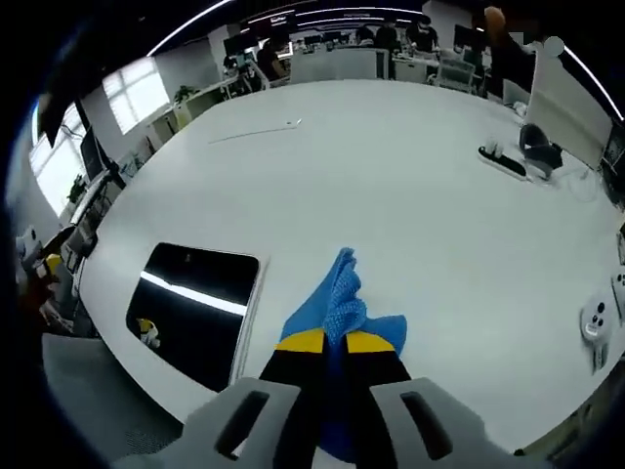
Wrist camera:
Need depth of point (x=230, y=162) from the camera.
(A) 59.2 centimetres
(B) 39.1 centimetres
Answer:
(B) 39.1 centimetres
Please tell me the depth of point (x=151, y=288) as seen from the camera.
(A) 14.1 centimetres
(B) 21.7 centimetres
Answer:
(B) 21.7 centimetres
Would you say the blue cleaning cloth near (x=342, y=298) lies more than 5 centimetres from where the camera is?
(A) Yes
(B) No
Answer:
(A) Yes
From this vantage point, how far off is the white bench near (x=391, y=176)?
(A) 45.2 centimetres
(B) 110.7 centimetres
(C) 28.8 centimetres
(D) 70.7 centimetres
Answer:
(C) 28.8 centimetres
